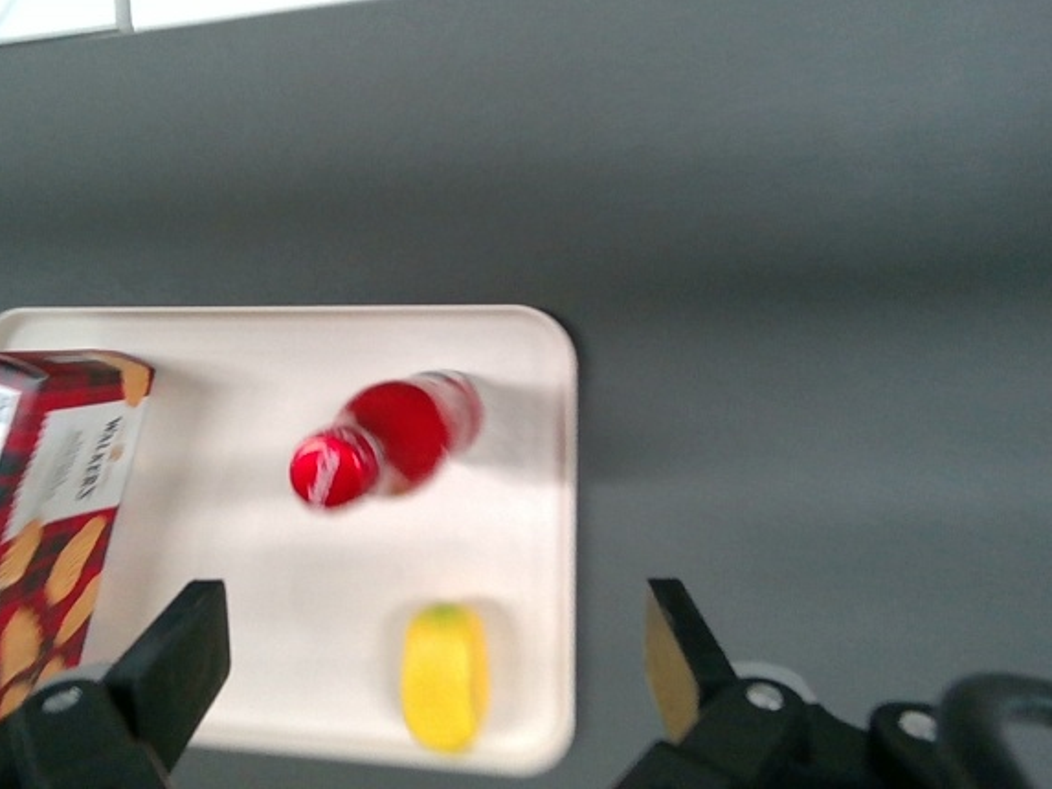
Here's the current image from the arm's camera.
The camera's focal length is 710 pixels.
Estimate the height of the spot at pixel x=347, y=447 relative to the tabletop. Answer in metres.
0.17

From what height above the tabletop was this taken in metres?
0.41

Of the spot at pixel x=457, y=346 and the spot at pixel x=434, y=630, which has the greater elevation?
spot at pixel x=434, y=630

